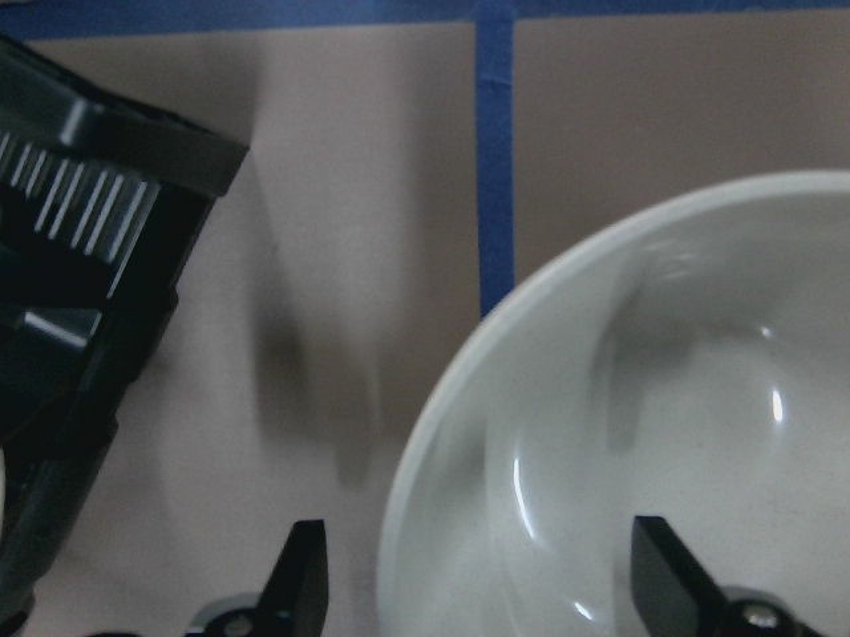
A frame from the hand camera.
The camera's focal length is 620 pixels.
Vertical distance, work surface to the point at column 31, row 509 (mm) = 27
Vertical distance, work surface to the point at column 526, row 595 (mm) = 22
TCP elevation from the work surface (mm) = 27
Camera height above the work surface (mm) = 172
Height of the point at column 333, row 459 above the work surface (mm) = 0
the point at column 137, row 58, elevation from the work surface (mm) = 0
